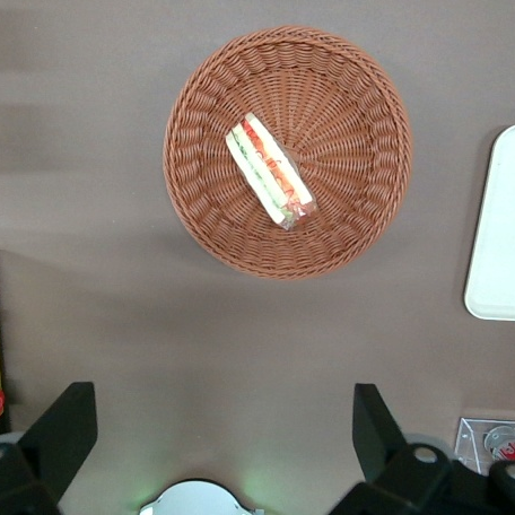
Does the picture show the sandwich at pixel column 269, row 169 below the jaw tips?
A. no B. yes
A.
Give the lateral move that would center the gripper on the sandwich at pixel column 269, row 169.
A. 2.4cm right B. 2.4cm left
A.
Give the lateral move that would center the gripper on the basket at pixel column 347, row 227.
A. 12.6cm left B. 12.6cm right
B.
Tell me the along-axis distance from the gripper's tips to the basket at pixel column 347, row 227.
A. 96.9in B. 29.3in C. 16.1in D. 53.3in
C.
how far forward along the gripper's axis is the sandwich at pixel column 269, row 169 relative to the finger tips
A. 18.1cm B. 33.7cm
B.
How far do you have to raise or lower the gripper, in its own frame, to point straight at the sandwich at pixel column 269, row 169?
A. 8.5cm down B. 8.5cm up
B.
